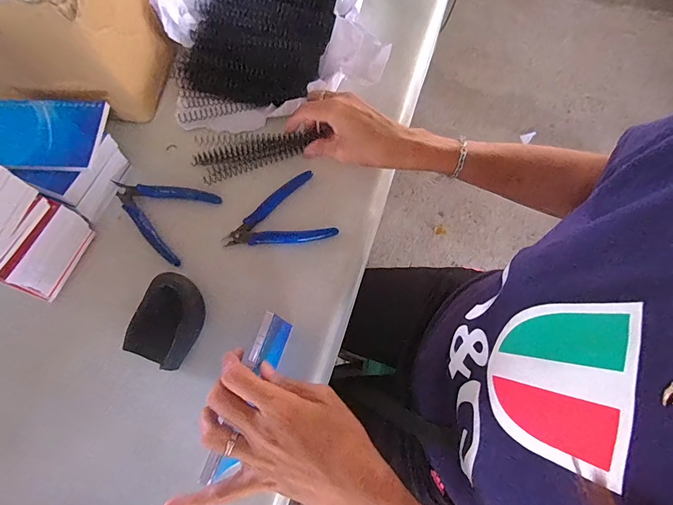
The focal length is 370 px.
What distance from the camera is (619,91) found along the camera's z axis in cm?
133.5

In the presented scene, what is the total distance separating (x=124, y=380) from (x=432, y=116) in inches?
50.49

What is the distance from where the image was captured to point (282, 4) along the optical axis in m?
0.458

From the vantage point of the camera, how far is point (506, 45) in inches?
56.38

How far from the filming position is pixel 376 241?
1221 mm

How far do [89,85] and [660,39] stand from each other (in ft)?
6.186

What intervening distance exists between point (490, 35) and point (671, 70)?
65.4 centimetres

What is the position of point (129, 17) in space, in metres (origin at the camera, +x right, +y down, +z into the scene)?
(-0.218, -0.248, 0.393)

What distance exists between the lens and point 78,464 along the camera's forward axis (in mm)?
342

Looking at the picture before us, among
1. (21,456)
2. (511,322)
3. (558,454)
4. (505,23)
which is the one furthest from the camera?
(505,23)

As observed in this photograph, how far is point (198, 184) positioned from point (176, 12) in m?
0.216

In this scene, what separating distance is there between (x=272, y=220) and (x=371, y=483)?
0.882 feet

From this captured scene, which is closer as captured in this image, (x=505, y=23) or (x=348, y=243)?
(x=348, y=243)

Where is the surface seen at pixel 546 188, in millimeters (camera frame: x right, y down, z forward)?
(206, -63, 363)

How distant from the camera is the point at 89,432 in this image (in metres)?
0.352

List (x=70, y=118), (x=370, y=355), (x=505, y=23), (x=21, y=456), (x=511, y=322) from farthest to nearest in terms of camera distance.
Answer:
(x=505, y=23), (x=370, y=355), (x=70, y=118), (x=21, y=456), (x=511, y=322)

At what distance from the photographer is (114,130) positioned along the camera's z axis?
0.455 m

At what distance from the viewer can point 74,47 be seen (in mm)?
351

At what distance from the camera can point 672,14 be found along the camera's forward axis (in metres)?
1.429

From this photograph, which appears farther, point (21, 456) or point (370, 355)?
point (370, 355)

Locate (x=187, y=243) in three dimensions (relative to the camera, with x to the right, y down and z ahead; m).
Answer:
(-0.164, -0.010, 0.410)

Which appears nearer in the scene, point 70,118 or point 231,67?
point 70,118

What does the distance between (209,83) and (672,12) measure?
1903 millimetres
